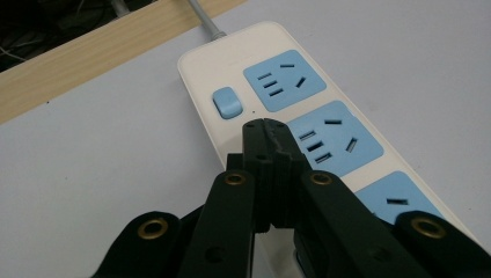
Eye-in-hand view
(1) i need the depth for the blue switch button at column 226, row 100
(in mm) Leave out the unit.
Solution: 130
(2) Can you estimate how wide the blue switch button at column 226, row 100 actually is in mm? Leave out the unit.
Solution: 11
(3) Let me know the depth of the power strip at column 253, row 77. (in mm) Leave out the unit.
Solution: 138
